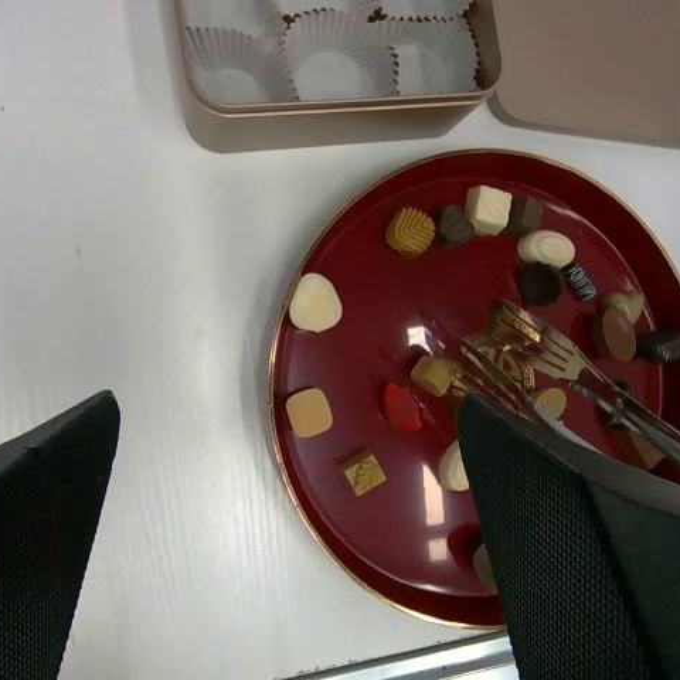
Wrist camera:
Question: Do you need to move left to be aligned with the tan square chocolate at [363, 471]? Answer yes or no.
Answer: No

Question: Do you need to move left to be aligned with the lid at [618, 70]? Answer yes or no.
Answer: No

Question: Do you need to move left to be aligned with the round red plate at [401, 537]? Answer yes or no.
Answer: No

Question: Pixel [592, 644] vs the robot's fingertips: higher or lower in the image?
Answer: Lower

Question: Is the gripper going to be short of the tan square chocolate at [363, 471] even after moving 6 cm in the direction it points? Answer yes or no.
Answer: Yes

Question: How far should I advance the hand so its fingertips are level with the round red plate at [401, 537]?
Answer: Around 49 mm

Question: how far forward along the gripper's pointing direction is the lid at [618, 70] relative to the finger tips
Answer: Around 325 mm

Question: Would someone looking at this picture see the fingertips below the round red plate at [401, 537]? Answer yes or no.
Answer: No

